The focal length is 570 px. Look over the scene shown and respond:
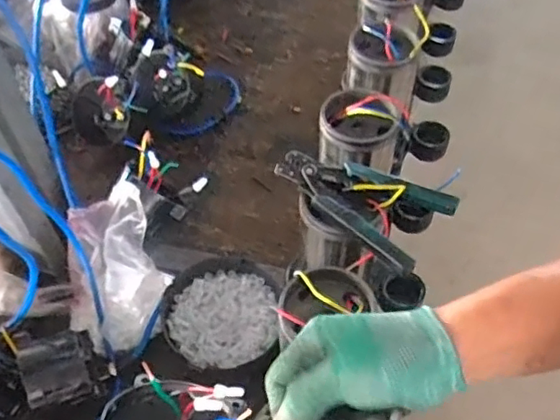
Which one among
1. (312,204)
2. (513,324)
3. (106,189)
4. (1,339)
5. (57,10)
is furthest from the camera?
(57,10)

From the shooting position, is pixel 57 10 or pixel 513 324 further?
pixel 57 10

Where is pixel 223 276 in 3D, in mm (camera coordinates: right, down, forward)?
(-68, 86, 708)

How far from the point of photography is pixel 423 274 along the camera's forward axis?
63.14 inches

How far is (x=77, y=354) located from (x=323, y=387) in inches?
13.86

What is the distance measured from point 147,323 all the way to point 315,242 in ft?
0.75

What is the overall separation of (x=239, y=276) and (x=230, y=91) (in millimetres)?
379

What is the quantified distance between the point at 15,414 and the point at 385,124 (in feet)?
1.69

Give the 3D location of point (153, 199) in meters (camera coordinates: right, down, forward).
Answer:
(-0.151, -0.006, 0.716)

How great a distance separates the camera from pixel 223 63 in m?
1.02

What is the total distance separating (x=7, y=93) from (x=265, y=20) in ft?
1.99

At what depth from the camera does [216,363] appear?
2.123 feet

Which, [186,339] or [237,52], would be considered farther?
[237,52]

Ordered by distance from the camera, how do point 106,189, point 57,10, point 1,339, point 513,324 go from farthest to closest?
point 57,10 > point 106,189 > point 1,339 > point 513,324

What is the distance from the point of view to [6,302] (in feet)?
2.14

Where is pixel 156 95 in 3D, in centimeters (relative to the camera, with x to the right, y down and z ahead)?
(-18.1, -16.3, 91.2)

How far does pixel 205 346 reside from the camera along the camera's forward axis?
25.99 inches

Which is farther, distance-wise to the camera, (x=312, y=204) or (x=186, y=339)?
(x=186, y=339)

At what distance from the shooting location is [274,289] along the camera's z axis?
0.70 m

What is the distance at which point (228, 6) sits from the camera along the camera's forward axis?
1.13 m

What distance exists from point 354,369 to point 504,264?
146.6 centimetres

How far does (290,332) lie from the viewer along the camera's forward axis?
499 mm

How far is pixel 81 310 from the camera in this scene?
693mm
